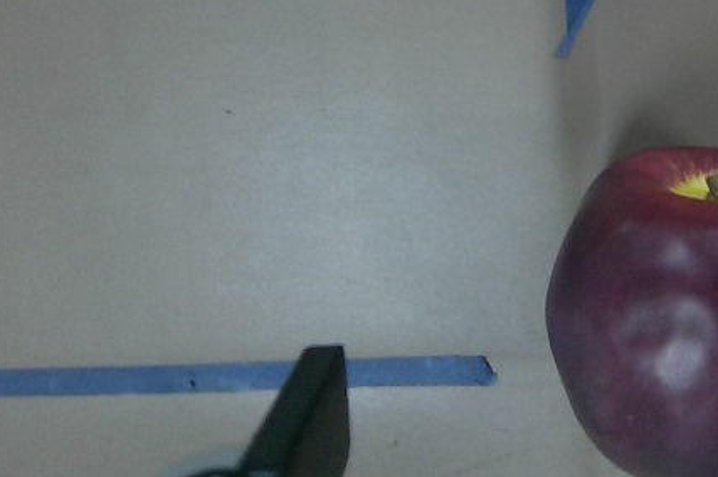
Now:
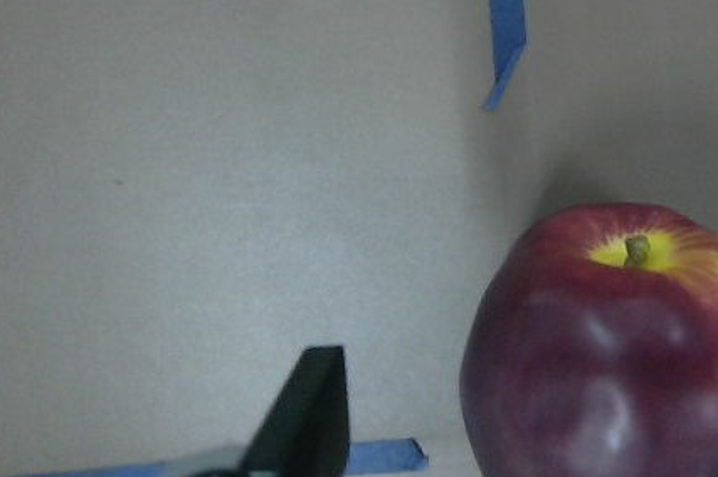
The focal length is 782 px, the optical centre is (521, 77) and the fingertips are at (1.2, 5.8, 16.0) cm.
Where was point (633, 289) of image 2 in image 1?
[717, 220]
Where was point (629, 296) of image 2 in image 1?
[714, 226]
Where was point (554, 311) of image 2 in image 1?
[643, 238]
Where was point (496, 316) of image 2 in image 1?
[585, 243]
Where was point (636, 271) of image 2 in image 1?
out of view
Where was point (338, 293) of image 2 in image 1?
[419, 219]
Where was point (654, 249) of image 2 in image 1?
out of view
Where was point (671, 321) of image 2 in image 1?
out of view
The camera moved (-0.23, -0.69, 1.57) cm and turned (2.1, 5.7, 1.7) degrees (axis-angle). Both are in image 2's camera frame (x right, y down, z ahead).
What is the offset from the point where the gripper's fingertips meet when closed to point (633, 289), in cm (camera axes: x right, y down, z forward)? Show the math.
Match in image 1: (717, 220)
Lens distortion: small
Corrected for the turn = (717, 220) rotated by (-2.1, -5.7, -1.7) degrees = (642, 242)
Parallax in y = 242 - 289 = -47 px
Pixels from centre = 242 - 77 = 165 px
Depth = (focal length · move down - pixels from centre · move ahead) / parallax = (782 · (-0.69) - 165 · 1.57) / (-47) = (-539.58 - 259.05) / (-47) = -798.63 / (-47) = 17.0 cm
Right of the camera = (x - centre x) · depth / focal length = (633 - 521) · 17.0 / 782 = 2.4 cm
Down from the camera = (y - centre y) · depth / focal length = (289 - 77) · 17.0 / 782 = 4.6 cm
From the fingertips = (right, down, depth) - fingertips = (2.4, 4.6, 17.0) - (1.2, 5.8, 16.0) = (1.2, -1.2, 1.0) cm
Is that point where the fingertips would close? maybe
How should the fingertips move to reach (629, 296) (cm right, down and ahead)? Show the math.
Match in image 1: (714, 226)
Lens distortion: small
Corrected for the turn = (714, 226) rotated by (-2.1, -5.7, -1.7) degrees = (639, 248)
Parallax in y = 248 - 296 = -48 px
Pixels from centre = 248 - 77 = 171 px
Depth = (focal length · move down - pixels from centre · move ahead) / parallax = (782 · (-0.69) - 171 · 1.57) / (-48) = (-539.58 - 268.47) / (-48) = -808.05 / (-48) = 16.8 cm
Right of the camera = (x - centre x) · depth / focal length = (629 - 521) · 16.8 / 782 = 2.3 cm
Down from the camera = (y - centre y) · depth / focal length = (296 - 77) · 16.8 / 782 = 4.7 cm
From the fingertips = (right, down, depth) - fingertips = (2.3, 4.7, 16.8) - (1.2, 5.8, 16.0) = (1.1, -1.1, 0.8) cm
Is that point where the fingertips would close? maybe
